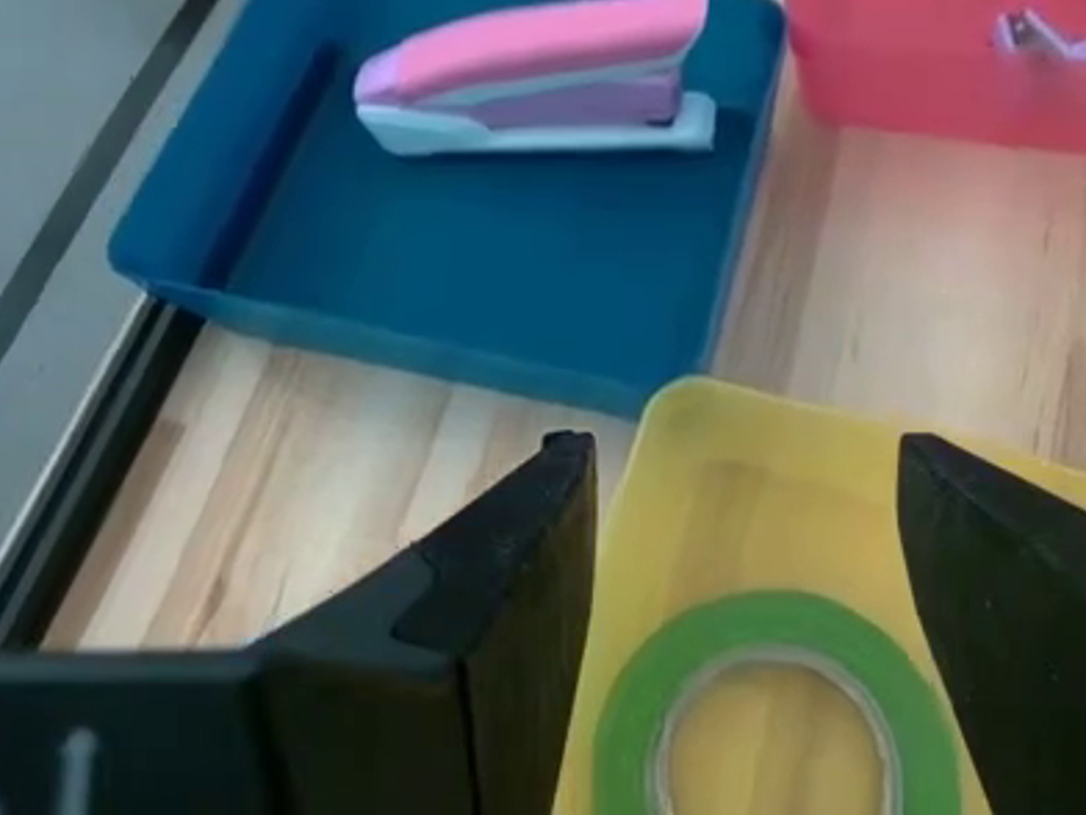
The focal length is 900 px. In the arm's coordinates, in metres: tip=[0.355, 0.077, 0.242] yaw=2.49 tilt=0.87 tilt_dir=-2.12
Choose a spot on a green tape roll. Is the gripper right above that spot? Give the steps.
Green tape roll: pixel (766, 625)
Going straight down, the gripper lands at: (786, 709)
Offset right in the picture ≈ -0.005 m
Offset up in the picture ≈ 0.025 m
Picture right, in the arm's axes = (cos(yaw), sin(yaw)) = (cos(2.49), sin(2.49)) = (-0.795, 0.606)
Picture up, in the arm's axes = (-sin(yaw), cos(yaw)) = (-0.606, -0.795)
Move = offset right · picture right + offset up · picture up = -0.005 · (-0.795, 0.606) + 0.025 · (-0.606, -0.795) = (-0.011, -0.023) m
Target = tip + move = (0.355, 0.077) + (-0.011, -0.023) = (0.344, 0.054) m
Distance to move = √((-0.011)² + (-0.023)²) = 0.025 m
Lined up (within 0.02 m)? 0.025 ≥ 0.02, so no
